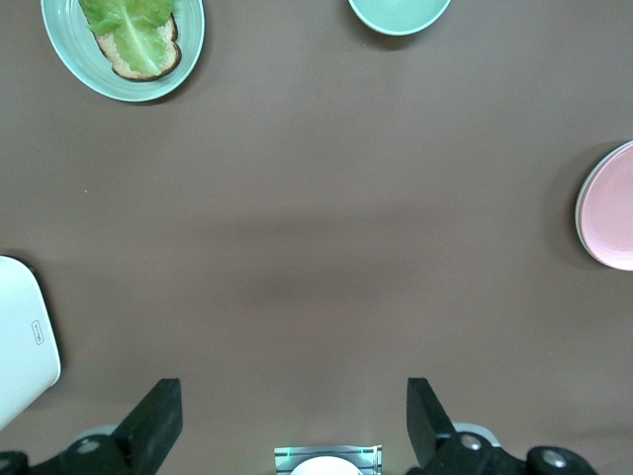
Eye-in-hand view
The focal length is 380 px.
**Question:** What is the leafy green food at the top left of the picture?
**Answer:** Lettuce

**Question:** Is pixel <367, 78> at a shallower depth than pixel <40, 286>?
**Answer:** Yes.

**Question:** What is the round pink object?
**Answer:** A pink plate

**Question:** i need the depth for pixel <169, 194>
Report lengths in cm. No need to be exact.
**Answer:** 56 centimetres.

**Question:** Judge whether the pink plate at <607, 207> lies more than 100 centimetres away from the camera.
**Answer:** No.

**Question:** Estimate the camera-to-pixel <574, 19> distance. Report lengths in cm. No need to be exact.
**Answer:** Around 50 centimetres.

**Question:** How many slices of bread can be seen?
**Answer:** There is one slice of bread.

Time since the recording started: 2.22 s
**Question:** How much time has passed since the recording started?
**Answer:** 2.22 seconds

